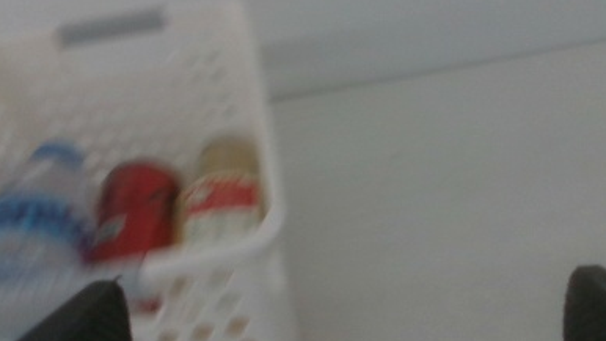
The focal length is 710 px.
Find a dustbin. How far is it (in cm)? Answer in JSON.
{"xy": [222, 322], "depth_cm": 28.8}
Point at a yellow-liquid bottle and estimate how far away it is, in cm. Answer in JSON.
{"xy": [222, 187], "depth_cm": 41.1}
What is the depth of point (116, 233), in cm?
39.2
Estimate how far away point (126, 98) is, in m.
0.501
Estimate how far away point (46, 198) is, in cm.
37.5
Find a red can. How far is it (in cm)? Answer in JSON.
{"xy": [137, 209], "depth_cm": 40.8}
